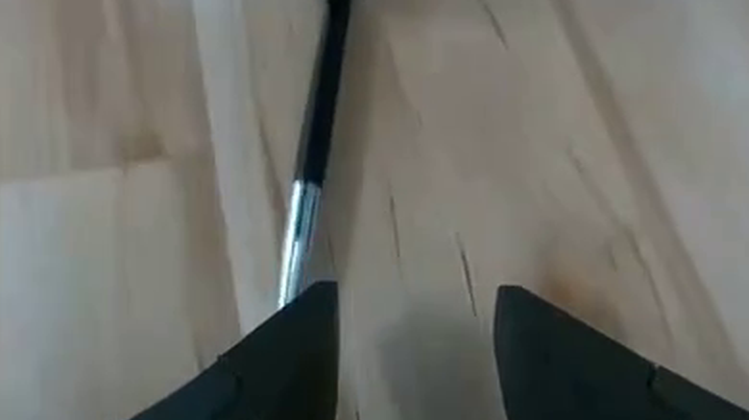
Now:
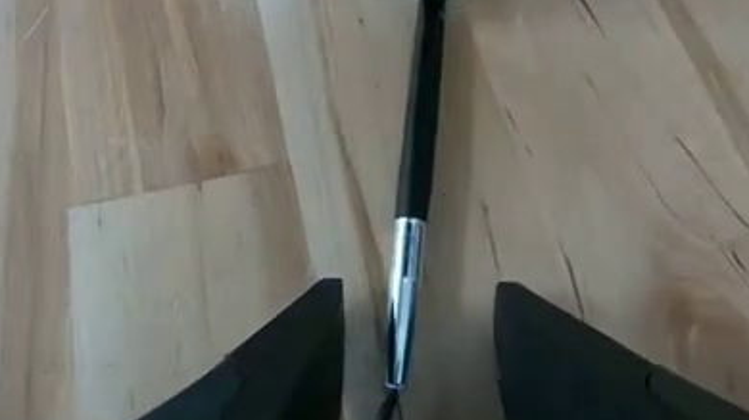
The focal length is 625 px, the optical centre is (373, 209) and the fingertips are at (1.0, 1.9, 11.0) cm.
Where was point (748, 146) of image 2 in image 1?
[627, 157]
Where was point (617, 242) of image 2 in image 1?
[507, 234]
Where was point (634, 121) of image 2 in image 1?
[530, 128]
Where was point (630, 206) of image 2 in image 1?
[521, 202]
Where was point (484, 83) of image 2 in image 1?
[394, 84]
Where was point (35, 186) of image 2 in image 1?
out of view
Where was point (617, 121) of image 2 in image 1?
[514, 127]
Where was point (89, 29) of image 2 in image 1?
[26, 17]
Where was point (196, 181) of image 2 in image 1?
[122, 164]
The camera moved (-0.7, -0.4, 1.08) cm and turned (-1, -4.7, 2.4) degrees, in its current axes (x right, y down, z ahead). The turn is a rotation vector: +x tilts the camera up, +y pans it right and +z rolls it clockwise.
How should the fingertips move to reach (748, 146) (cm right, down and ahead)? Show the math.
Match in image 1: (627, 157)
Lens distortion: small
Without the rotation = (627, 157) rotated by (1, 4.7, -2.4) degrees = (687, 132)
Disparity in x = 687 − 748 = -61 px
Pixels from centre = 687 − 373 = 314 px
Depth = (focal length × move right − pixels from centre × move ahead) / disparity = (625 × (-0.7) − 314 × 1.08) / (-61) = (-437.5 − 339.12) / (-61) = -776.62 / (-61) = 12.7 cm
Right of the camera = (x − centre x) × depth / focal length = (748 − 373) × 12.7 / 625 = 7.6 cm
Down from the camera = (y − centre y) × depth / focal length = (146 − 209) × 12.7 / 625 = -1.3 cm
Offset = (right, down, depth) − fingertips = (7.6, -1.3, 12.7) − (1.0, 1.9, 11.0) = (6.6, -3.2, 1.7) cm
If I closed now, would that point be between the fingertips? no
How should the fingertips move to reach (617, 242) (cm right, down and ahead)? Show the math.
Match in image 1: (507, 234)
Lens distortion: small
Without the rotation = (507, 234) rotated by (1, 4.7, -2.4) degrees = (562, 217)
Disparity in x = 562 − 617 = -55 px
Pixels from centre = 562 − 373 = 189 px
Depth = (focal length × move right − pixels from centre × move ahead) / disparity = (625 × (-0.7) − 189 × 1.08) / (-55) = (-437.5 − 204.12) / (-55) = -641.62 / (-55) = 11.7 cm
Right of the camera = (x − centre x) × depth / focal length = (617 − 373) × 11.7 / 625 = 4.6 cm
Down from the camera = (y − centre y) × depth / focal length = (242 − 209) × 11.7 / 625 = 0.6 cm
Offset = (right, down, depth) − fingertips = (4.6, 0.6, 11.7) − (1.0, 1.9, 11.0) = (3.6, -1.3, 0.7) cm
If I closed now, would that point be between the fingertips? maybe
